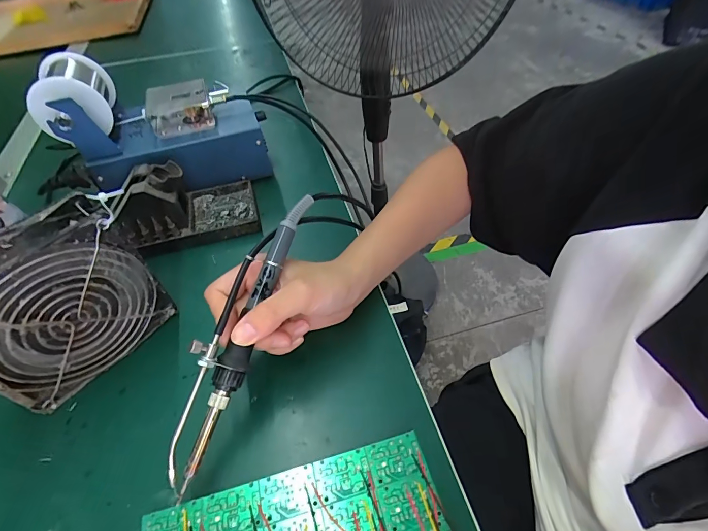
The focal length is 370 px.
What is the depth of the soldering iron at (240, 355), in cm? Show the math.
Opposite edges: (312, 198), (170, 485)
Physical span parallel to the image plane ≈ 21.4 cm
Span in pixels = √((312 - 170)² + (485 - 198)²) = 320 px
Distance from the camera = focal length · physical span / span in pixels = 370 · 21.4 / 320 = 24.7 cm
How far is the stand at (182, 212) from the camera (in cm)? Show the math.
Opposite edges: (113, 223), (253, 191)
Physical span parallel to the image plane ≈ 14.9 cm
Span in pixels = √((253 - 113)² + (223 - 191)²) = 144 px
Distance from the camera = focal length · physical span / span in pixels = 370 · 14.9 / 144 = 38.3 cm
